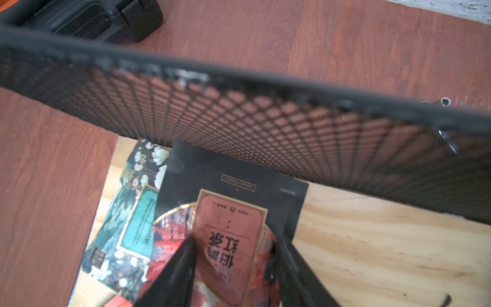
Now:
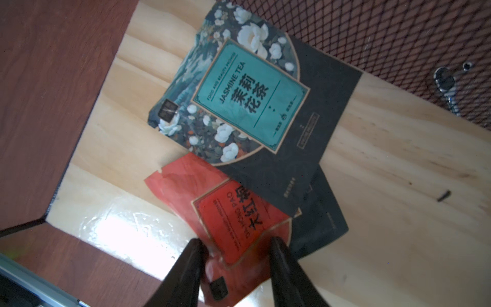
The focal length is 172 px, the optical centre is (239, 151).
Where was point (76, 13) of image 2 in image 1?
[73, 121]
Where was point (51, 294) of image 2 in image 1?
out of view
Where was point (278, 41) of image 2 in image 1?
moved
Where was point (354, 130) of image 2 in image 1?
[331, 247]
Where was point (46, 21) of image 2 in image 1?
[48, 134]
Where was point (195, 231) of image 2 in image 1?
out of view
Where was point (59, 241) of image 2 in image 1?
out of view
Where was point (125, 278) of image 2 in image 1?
out of view
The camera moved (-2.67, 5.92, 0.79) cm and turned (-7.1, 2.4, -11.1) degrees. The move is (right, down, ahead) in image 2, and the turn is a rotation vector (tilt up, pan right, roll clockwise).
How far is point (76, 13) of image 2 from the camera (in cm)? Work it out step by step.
Match in image 1: (73, 121)
Lens distortion: small, but non-square pixels can throw off triangulation
Depth by eye ≈ 25.9 cm
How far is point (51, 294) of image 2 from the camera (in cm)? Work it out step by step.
Match in image 1: out of view, so can't triangulate
Depth by eye ≈ 26.1 cm
